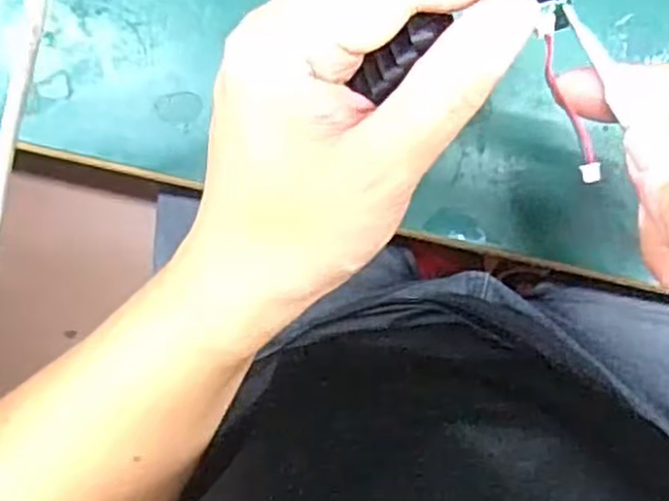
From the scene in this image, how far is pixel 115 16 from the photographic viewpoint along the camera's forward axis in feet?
1.255

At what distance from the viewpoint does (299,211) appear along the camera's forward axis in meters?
0.238

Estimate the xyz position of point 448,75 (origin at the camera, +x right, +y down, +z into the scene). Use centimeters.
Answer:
(3.4, -5.2, 22.7)

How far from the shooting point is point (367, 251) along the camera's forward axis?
0.253 meters

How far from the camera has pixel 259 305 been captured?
0.255 metres

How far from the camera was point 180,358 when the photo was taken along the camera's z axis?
266mm

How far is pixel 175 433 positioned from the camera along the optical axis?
0.980 ft

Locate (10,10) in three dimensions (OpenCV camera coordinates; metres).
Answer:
(-0.157, -0.118, 0.385)

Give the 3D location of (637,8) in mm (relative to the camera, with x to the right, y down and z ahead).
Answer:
(144, -115, 359)

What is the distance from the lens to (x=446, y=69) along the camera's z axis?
228mm

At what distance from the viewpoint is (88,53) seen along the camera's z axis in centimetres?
38.6

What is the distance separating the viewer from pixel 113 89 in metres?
0.387
